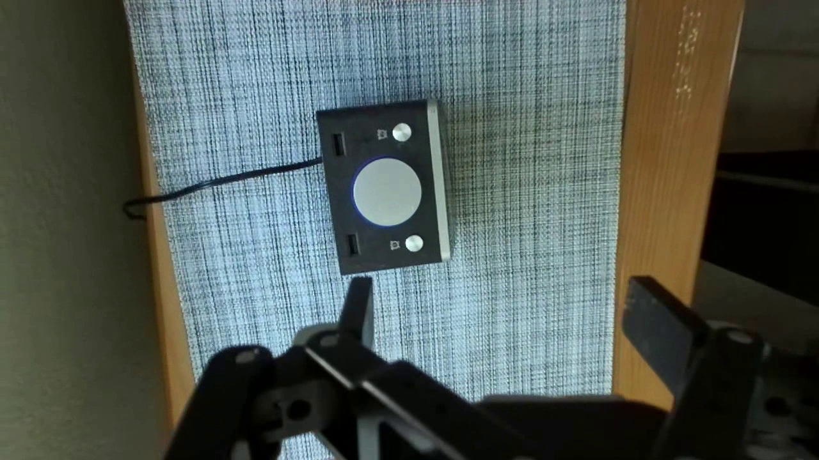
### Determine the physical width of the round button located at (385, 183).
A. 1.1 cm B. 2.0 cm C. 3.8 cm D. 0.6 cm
C. 3.8 cm

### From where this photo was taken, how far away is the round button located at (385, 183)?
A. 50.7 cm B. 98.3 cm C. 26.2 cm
C. 26.2 cm

